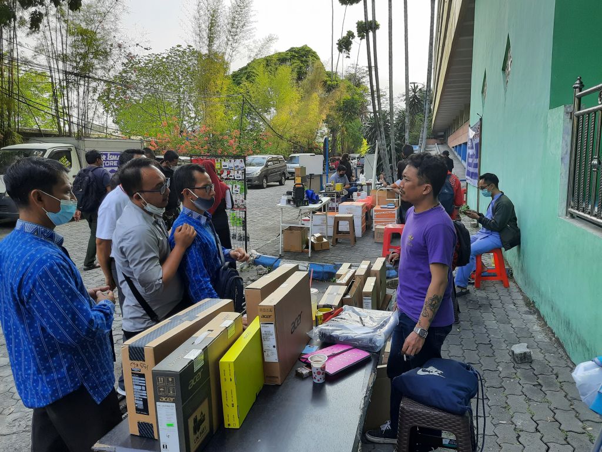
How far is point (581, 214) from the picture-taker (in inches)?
143

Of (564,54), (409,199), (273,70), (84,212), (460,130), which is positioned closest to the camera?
(409,199)

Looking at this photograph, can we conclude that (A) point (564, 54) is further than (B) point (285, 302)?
Yes

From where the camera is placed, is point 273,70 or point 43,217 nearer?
point 43,217

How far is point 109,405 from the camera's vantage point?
1.92 m

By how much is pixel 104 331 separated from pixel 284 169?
21.5m

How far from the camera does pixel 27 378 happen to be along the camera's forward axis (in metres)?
1.75

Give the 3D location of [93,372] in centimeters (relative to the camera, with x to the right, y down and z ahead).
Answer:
(-91, 65, 185)

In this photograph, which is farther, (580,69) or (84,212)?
(84,212)

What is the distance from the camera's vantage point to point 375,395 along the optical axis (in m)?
2.88

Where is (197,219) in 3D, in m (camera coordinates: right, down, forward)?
(-0.65, -0.04, 2.66)

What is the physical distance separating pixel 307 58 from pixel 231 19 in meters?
32.9

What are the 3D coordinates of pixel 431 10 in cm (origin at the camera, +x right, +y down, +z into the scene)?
(467, -767, 1497)

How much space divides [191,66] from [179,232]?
67.6ft

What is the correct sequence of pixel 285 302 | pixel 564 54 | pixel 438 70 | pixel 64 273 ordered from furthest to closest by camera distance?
pixel 438 70 > pixel 564 54 > pixel 285 302 > pixel 64 273

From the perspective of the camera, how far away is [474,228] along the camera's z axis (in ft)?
32.8

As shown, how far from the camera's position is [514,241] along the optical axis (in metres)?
5.64

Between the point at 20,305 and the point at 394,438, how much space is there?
222cm

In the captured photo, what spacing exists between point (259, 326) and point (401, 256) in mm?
1116

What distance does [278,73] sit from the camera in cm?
3059

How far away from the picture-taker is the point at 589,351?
10.7 feet

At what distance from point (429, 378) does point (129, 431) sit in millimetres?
1495

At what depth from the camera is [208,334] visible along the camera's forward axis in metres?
1.70
